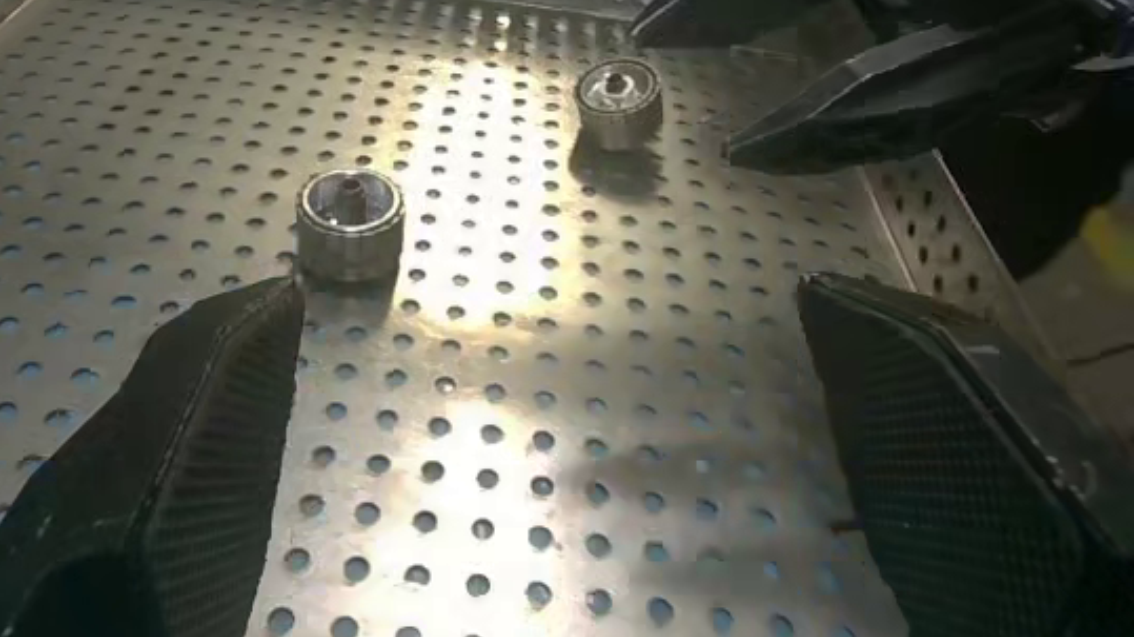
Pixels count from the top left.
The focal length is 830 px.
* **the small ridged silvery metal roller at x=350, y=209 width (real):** 34 mm.
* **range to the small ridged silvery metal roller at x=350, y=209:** 278 mm.
